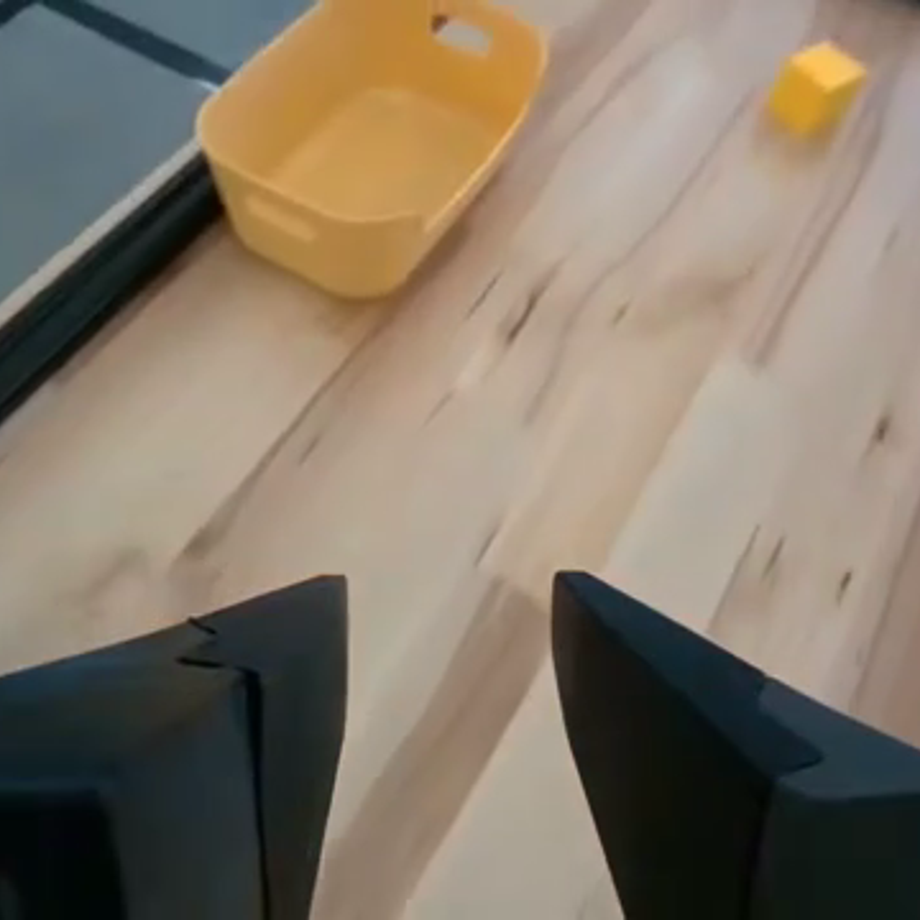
The estimated width of the yellow bar block at (x=816, y=88) is 1.5 in.
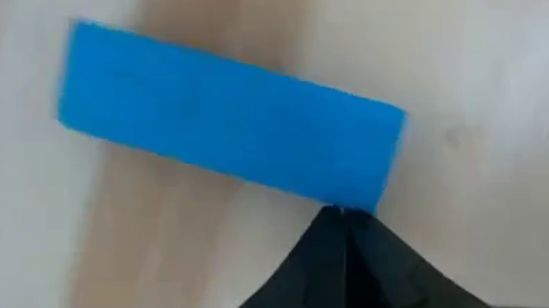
The estimated width of the blue bar block is 0.9 in.
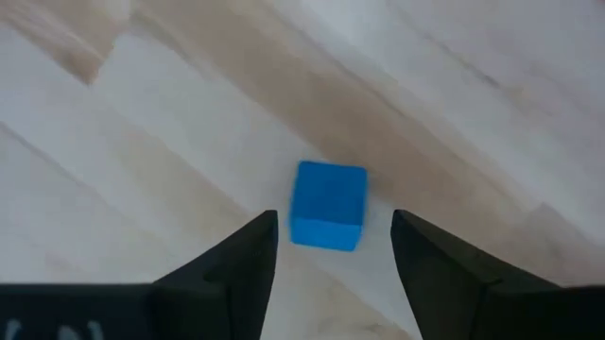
The estimated width of the blue block is 1.2 in.
